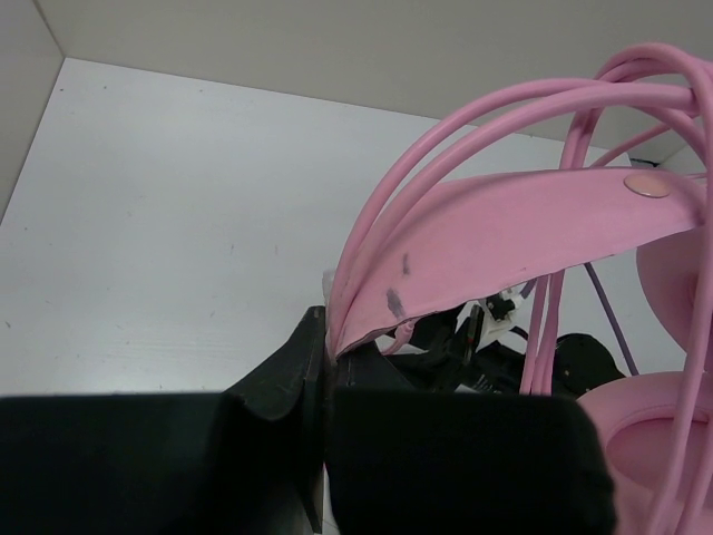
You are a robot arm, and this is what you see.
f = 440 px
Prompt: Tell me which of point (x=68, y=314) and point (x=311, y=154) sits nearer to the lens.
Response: point (x=68, y=314)

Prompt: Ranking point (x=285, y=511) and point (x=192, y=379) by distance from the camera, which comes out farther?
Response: point (x=192, y=379)

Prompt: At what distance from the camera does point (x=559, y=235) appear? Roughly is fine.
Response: 11 centimetres

